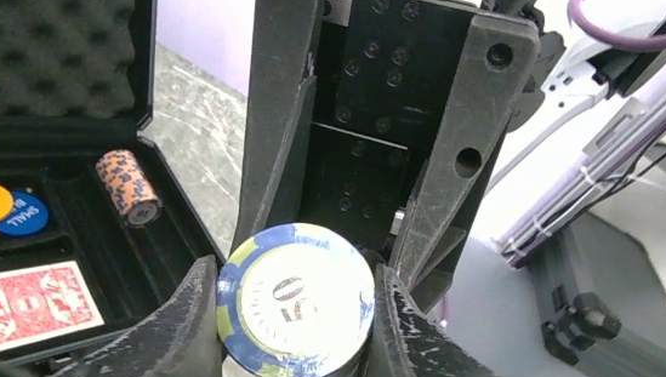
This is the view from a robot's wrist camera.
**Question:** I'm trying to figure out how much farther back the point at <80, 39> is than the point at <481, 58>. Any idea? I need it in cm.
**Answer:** about 33.0 centimetres

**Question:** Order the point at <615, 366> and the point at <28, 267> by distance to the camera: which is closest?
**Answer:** the point at <28, 267>

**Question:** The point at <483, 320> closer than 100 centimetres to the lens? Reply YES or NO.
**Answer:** YES

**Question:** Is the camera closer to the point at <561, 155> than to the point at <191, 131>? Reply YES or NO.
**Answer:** NO

